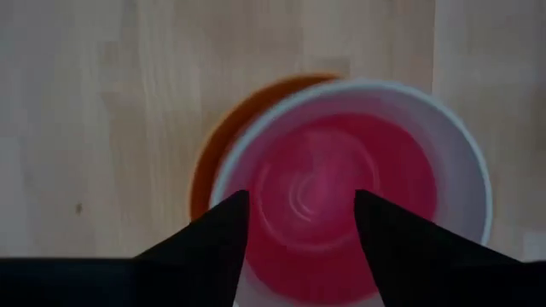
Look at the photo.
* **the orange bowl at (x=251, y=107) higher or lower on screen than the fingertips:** Higher.
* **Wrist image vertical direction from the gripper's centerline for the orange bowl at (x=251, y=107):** Up.
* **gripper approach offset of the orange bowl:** 8.6 cm.
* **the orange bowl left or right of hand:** Left.
